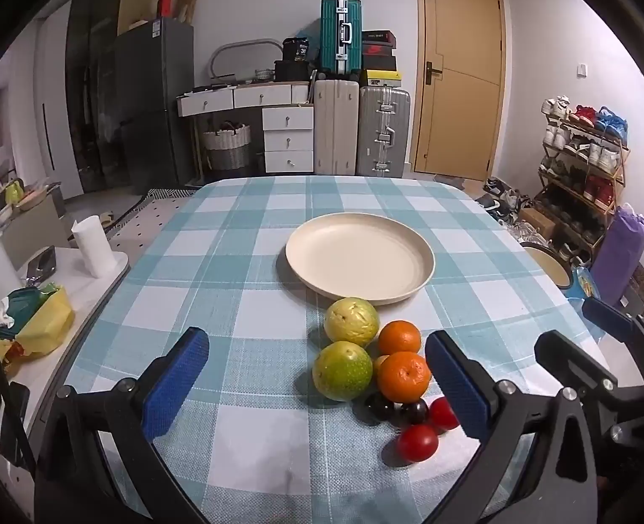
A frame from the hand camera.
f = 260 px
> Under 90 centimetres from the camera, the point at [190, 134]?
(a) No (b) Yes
(a)
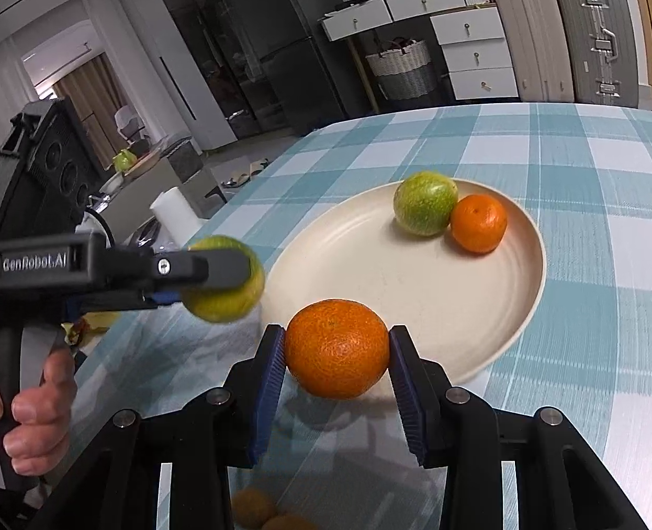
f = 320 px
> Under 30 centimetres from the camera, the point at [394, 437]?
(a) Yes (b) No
(a)
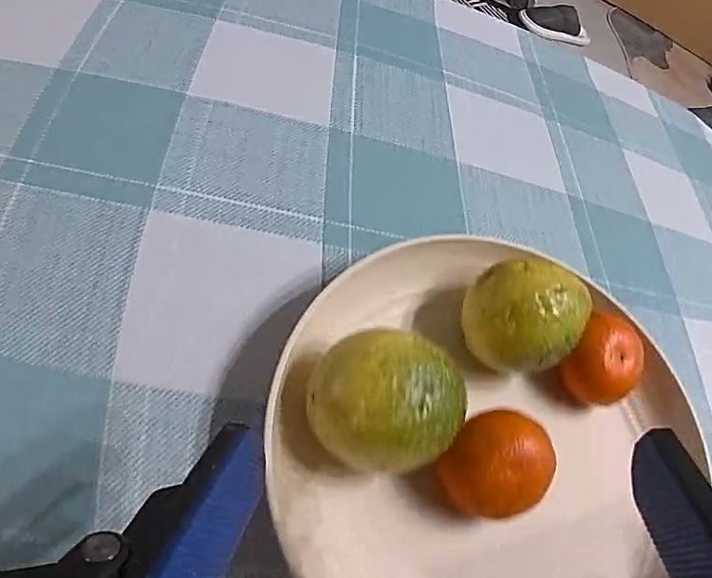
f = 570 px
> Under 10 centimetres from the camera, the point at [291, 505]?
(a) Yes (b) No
(b)
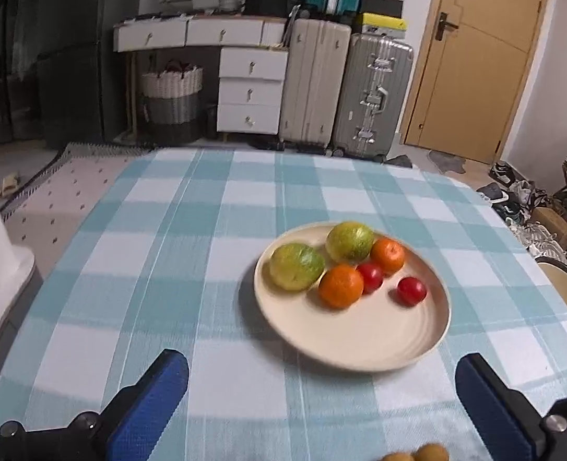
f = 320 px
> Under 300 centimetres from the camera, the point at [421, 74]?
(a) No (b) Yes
(b)
